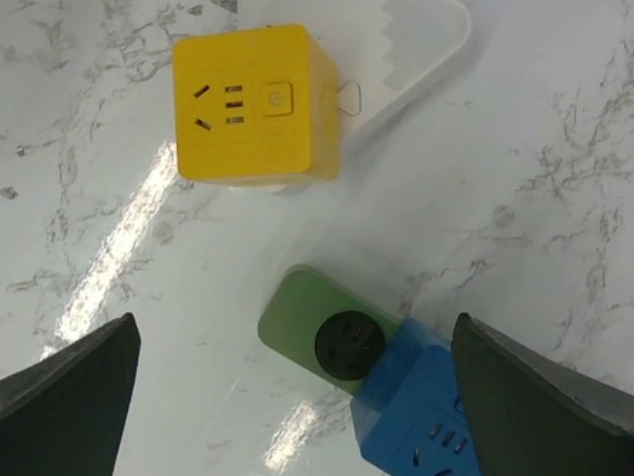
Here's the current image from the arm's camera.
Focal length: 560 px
From which side of the photo should a sideways-moving cover start so that the green power strip @ <292, 315> stays visible longer than the plug @ <425, 425>, left or right?
Answer:
Right
If the plug @ <425, 425> were nudged slightly to the right in the image, would the gap between it and the yellow block @ <257, 104> in the photo shrink?
Answer:
No
